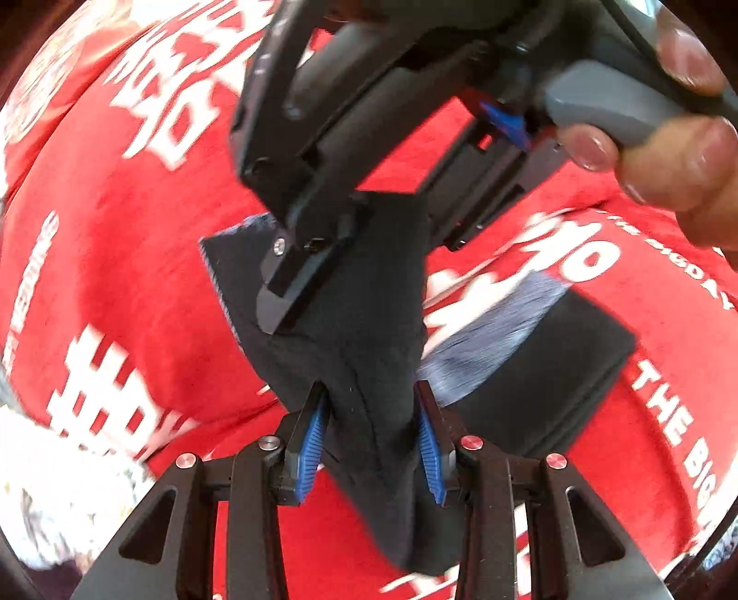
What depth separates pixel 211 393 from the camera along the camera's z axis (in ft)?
1.072

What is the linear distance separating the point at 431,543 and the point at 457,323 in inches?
10.04

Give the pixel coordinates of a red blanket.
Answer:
[116, 286]

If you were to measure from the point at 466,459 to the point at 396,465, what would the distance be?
5.1 cm

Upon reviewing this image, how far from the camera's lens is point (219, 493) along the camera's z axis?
0.203 feet

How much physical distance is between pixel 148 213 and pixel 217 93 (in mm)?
146

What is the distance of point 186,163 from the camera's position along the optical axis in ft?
0.696

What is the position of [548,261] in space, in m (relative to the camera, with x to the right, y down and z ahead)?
(0.254, -0.072, 0.342)

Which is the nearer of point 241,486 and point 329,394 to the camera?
point 241,486

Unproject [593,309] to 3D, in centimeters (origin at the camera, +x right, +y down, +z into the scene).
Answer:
(26.5, -0.4, 25.9)

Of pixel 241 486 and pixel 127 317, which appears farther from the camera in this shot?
pixel 127 317

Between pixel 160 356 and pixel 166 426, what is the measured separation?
0.475 feet

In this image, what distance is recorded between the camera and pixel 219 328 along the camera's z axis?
28.3 centimetres

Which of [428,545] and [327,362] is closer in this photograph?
[327,362]

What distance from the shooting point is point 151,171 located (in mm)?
207

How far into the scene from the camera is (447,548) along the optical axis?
0.502 feet

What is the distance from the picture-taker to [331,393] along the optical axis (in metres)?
0.112

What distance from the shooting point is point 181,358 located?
287mm
